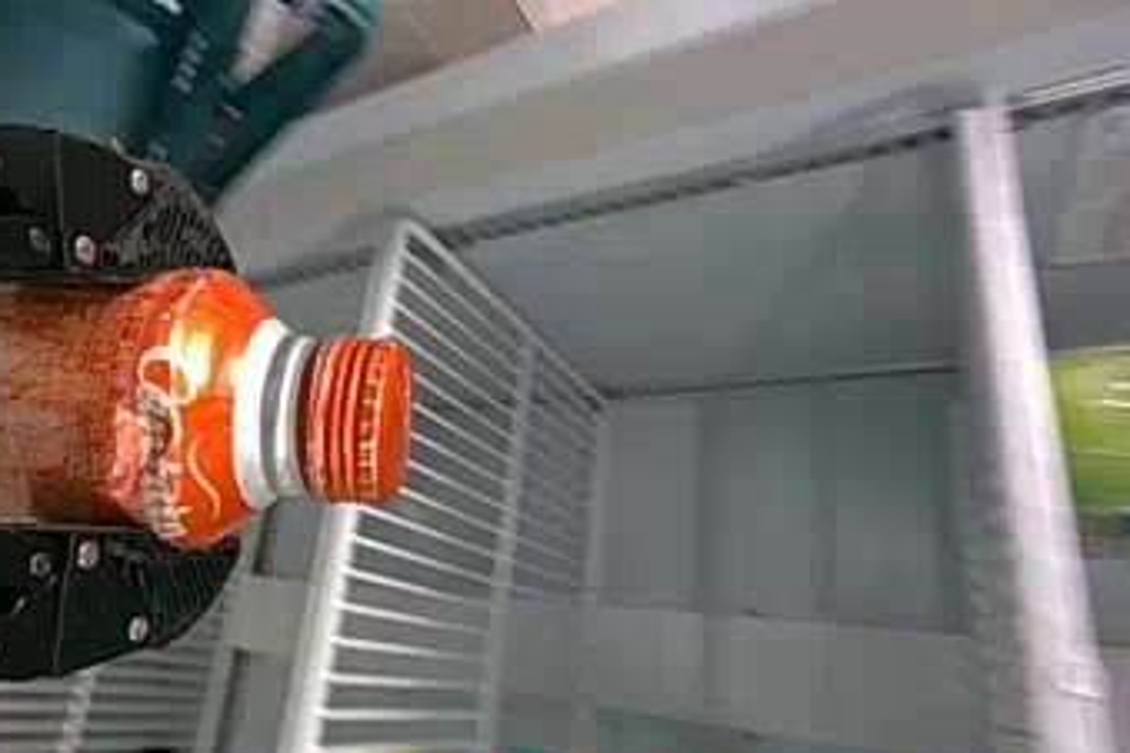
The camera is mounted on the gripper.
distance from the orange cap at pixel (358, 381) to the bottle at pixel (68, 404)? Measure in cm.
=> About 5.7 cm
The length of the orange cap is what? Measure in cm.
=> About 3.5 cm
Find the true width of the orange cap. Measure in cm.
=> About 2.2 cm
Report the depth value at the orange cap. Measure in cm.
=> About 15.4 cm
